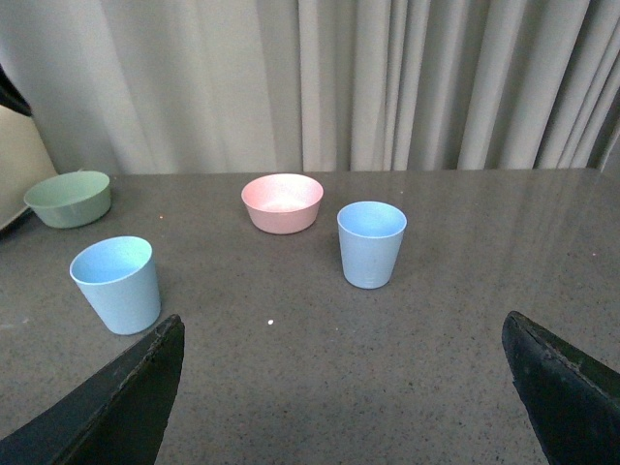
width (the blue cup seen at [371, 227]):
6.6 centimetres
